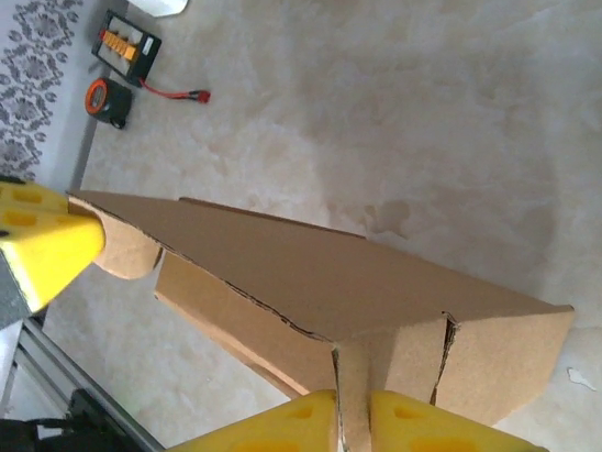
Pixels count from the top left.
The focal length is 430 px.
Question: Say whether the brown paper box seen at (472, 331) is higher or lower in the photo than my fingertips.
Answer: Higher

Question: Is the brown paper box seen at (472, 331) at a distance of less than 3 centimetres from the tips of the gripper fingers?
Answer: No

